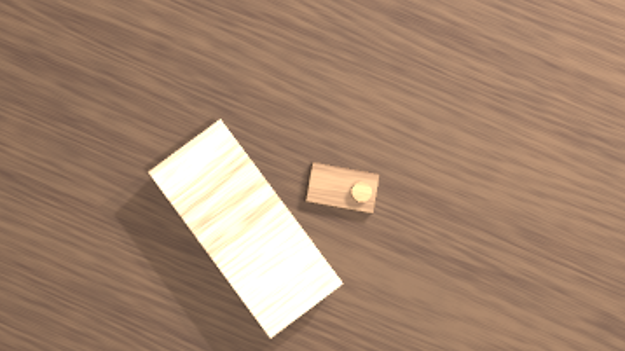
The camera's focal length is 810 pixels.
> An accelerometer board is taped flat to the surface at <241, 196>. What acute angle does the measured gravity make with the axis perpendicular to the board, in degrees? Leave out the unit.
0
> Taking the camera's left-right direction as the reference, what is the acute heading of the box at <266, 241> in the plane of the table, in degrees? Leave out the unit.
53
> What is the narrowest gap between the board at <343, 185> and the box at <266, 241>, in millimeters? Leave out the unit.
21
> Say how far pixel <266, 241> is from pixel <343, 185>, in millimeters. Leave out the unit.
100
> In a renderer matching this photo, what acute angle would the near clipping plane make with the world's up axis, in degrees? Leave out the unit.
83
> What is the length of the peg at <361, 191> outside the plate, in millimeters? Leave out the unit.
8
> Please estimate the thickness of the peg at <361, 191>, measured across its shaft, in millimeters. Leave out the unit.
20
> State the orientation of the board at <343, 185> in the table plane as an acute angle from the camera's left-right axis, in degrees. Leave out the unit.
10
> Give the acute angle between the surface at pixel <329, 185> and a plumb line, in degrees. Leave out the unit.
90
